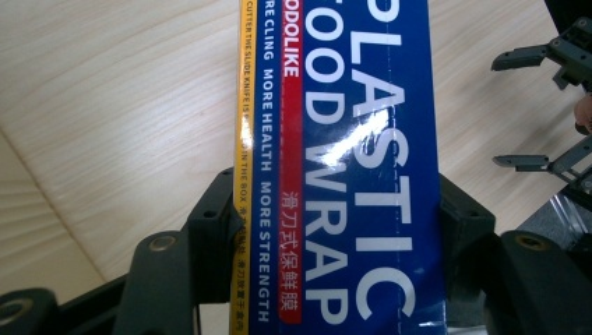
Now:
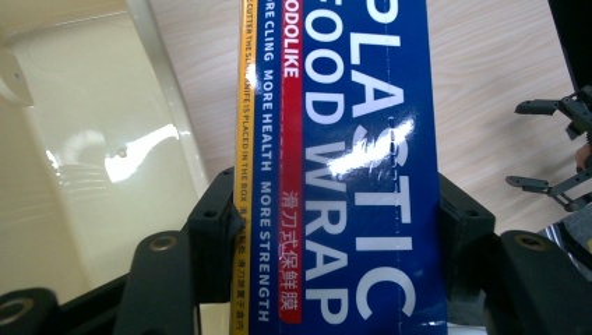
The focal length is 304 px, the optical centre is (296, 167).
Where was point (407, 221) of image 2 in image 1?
moved
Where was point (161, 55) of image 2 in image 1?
out of view
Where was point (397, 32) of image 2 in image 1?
moved
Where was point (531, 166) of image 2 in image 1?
[519, 131]
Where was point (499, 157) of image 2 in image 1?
[480, 128]
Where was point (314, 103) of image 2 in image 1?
moved
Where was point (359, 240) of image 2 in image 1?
moved
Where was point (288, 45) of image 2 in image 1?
moved
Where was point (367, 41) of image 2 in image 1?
moved
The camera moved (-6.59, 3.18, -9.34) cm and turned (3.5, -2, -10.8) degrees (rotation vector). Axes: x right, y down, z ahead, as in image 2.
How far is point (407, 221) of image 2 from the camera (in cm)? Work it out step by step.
In image 1: it moved, so can't triangulate
Depth: about 8.0 cm
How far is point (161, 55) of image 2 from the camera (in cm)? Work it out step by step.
In image 1: out of view, so can't triangulate
Depth: about 17.0 cm
